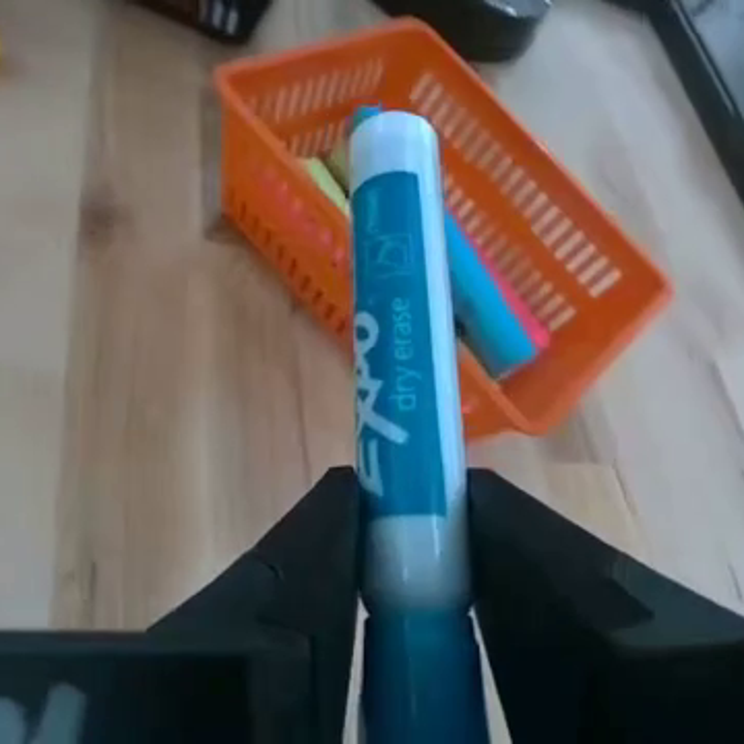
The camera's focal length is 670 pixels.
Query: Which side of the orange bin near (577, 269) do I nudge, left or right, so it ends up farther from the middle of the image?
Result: Left.
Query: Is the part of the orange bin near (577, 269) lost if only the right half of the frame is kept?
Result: No.
